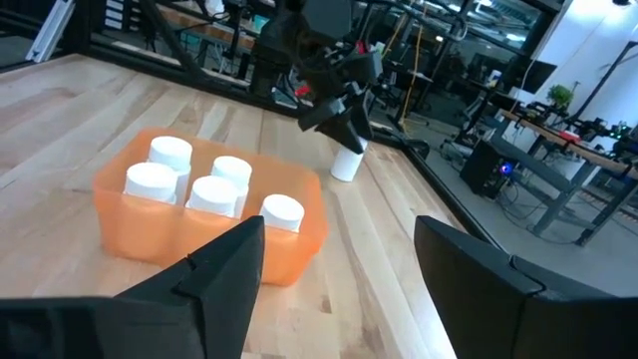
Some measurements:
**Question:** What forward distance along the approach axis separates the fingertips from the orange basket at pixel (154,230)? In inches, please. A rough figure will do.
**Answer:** Something like 5 in.

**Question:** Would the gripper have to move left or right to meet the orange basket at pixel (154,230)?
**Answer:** My answer: left.

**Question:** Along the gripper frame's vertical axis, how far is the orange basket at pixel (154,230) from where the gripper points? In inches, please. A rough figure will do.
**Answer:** It's 3 in down in the gripper's frame.

